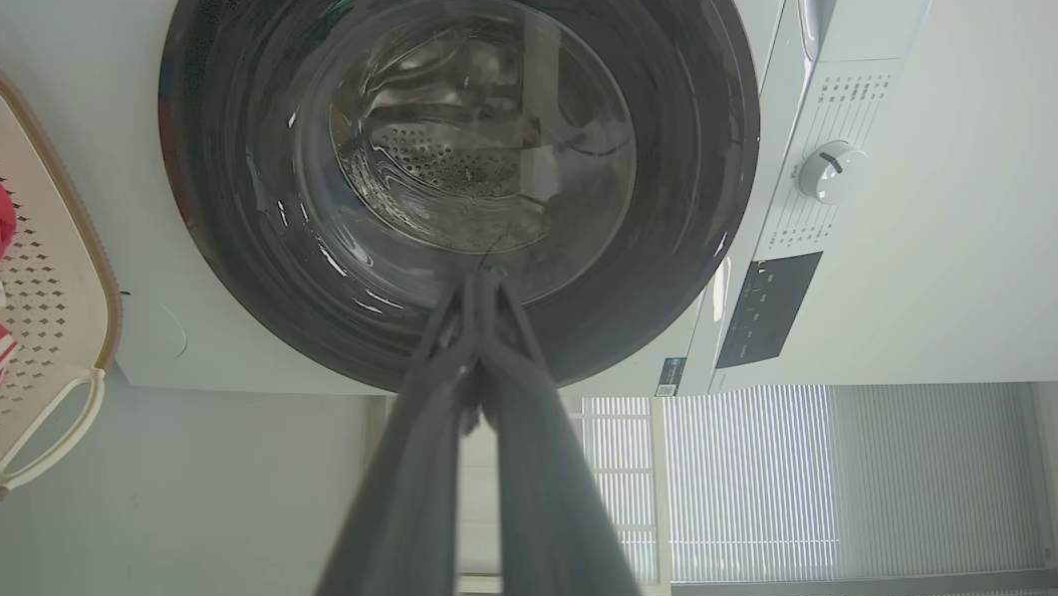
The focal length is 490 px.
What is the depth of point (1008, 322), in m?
0.575
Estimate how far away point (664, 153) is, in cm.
41.0
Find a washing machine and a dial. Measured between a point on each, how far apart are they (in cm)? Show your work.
Washing machine: pixel (375, 98), depth ≈ 46.1 cm
Dial: pixel (835, 169), depth ≈ 43.4 cm
Offset across the image ≈ 42.5 cm
Depth offset = 46.1 - 43.4 = 2.7 cm
Distance = sqrt(offset across the image^2 + depth offset^2) = sqrt(42.5^2 + 2.7^2) = 42.6 cm
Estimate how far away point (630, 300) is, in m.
0.468
